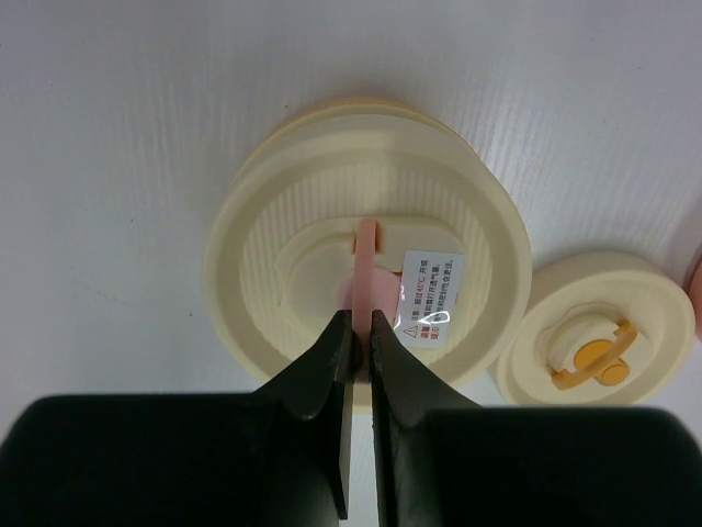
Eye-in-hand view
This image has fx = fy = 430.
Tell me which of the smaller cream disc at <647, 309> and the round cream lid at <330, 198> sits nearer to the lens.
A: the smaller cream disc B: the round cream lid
B
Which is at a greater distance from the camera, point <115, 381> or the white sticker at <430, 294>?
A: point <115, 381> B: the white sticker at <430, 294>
A
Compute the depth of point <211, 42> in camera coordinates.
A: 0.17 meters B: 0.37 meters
A
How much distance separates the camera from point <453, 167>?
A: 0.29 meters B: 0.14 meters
B
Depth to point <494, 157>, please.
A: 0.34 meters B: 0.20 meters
B
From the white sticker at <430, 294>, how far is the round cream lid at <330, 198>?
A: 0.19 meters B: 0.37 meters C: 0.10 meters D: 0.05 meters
D
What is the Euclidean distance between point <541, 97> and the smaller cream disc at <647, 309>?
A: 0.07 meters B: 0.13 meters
B
